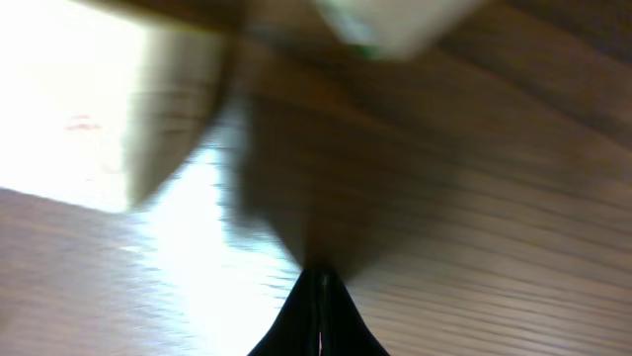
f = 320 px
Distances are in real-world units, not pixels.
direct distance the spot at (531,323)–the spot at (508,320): 0.8 centimetres
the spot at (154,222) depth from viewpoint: 8.9 centimetres
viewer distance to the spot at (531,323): 10.4 centimetres
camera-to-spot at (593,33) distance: 7.2 centimetres
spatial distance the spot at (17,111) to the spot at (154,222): 4.9 centimetres
